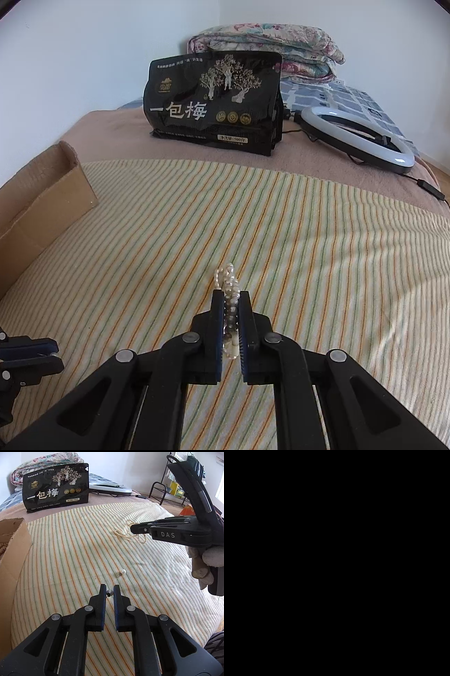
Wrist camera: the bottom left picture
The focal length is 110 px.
Camera-wise, pixel (96,508) or pixel (182,558), which is closer?
=> pixel (182,558)
Give me the depth of pixel (34,595). Round it.
=> 12 cm
How far does pixel (58,618) lie from the point of view of this shot? Round it.
=> 6 cm
